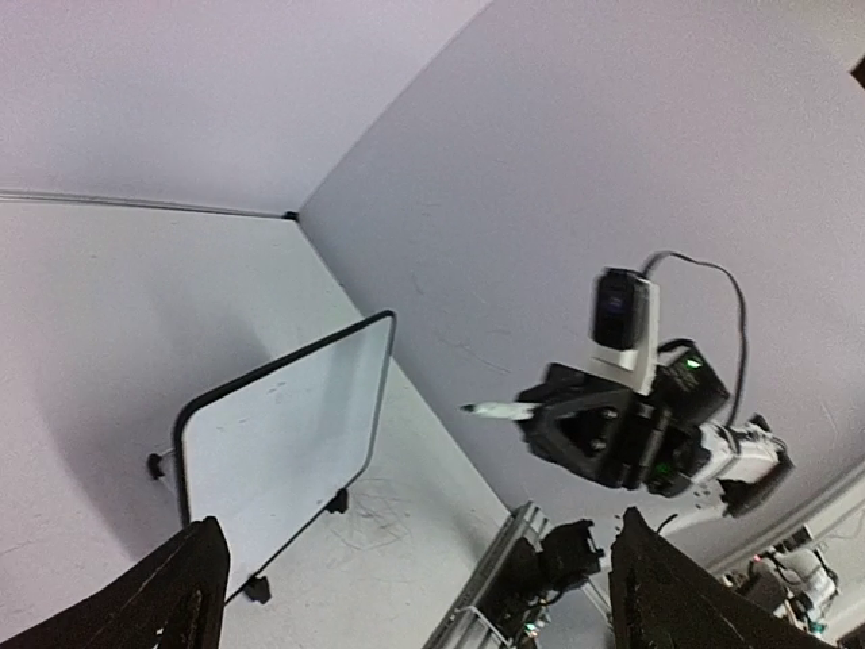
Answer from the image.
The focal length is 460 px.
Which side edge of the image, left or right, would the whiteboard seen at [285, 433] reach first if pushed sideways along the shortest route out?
left
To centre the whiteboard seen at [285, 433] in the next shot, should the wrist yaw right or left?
left
